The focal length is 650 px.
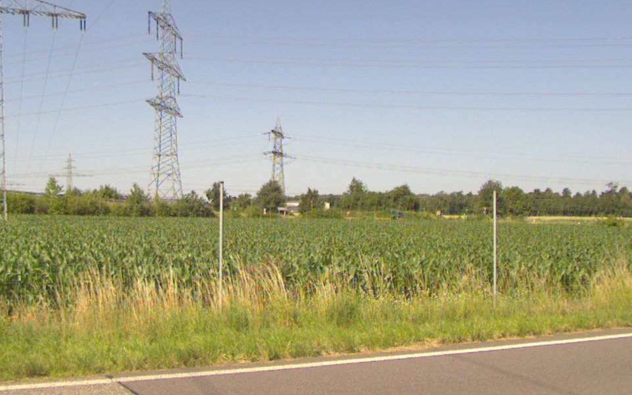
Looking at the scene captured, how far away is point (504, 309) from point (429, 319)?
1833 millimetres

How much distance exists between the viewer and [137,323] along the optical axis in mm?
7418

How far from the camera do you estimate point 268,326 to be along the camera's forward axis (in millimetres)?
7936

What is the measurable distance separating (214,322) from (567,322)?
17.4ft

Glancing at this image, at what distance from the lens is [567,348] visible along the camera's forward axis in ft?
27.0

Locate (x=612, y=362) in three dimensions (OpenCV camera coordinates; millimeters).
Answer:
(3057, 1680, 7470)

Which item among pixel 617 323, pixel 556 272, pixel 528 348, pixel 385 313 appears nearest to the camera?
pixel 528 348

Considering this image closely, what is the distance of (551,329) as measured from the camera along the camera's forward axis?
9.54 metres

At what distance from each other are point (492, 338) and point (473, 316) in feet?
2.53

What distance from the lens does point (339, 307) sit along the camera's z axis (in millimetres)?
9074

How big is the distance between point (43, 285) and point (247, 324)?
15.2ft

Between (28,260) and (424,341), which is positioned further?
(28,260)

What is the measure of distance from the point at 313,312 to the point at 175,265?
4174 millimetres

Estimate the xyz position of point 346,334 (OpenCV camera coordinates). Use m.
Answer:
(0.34, 1.56, 7.81)

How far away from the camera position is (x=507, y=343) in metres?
8.31

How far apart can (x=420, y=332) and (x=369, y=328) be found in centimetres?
71

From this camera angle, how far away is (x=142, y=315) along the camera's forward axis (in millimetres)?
7679

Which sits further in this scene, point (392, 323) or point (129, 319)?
point (392, 323)

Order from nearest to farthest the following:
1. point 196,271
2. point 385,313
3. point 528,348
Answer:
point 528,348 → point 385,313 → point 196,271

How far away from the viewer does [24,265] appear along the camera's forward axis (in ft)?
40.1

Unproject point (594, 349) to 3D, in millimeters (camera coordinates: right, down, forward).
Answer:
(3184, 1717, 8245)

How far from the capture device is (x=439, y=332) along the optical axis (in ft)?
28.3

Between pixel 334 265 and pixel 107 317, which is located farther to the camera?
pixel 334 265
